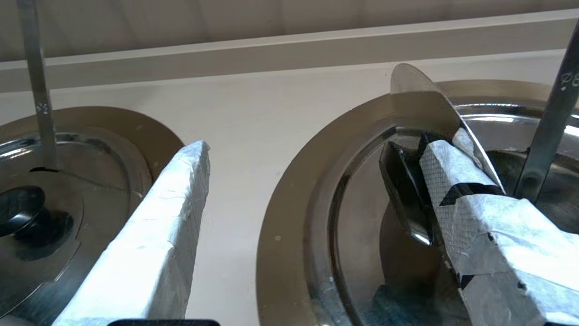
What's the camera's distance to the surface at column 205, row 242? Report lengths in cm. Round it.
22 centimetres
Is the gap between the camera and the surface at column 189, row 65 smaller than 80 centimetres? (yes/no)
yes
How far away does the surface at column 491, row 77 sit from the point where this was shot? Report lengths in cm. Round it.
29 centimetres
